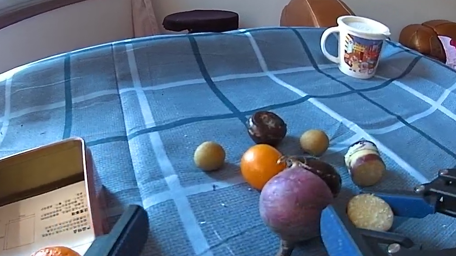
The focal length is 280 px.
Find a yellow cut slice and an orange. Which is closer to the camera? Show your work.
Yellow cut slice: pixel (369, 212), depth ≈ 15.9 cm
Orange: pixel (260, 165), depth ≈ 21.4 cm
Depths: 15.9 < 21.4
Closer: yellow cut slice
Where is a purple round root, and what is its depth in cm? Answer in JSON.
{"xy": [293, 204], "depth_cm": 15.6}
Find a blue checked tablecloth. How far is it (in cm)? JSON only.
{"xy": [169, 107], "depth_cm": 33.0}
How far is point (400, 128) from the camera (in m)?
0.314
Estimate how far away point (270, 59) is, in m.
0.461
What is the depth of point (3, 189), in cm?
18.2
